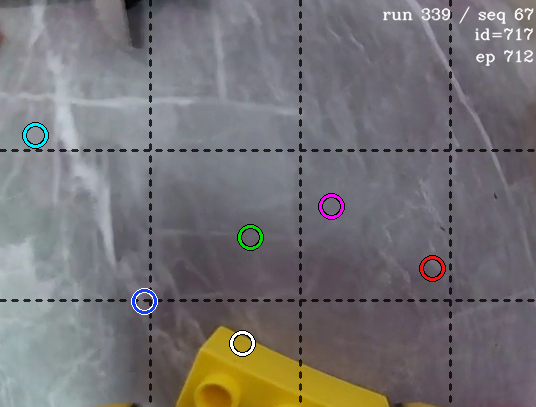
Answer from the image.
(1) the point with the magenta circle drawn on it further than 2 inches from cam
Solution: yes
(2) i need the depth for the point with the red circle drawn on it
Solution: 3.7 inches
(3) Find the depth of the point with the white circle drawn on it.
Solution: 3.8 inches
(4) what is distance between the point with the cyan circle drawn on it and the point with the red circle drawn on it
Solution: 4.7 inches
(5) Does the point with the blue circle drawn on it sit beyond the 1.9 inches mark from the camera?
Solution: yes
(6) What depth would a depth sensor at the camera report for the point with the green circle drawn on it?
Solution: 4.0 inches
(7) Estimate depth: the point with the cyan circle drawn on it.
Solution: 4.3 inches
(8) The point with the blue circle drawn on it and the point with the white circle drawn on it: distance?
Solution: 1.1 inches
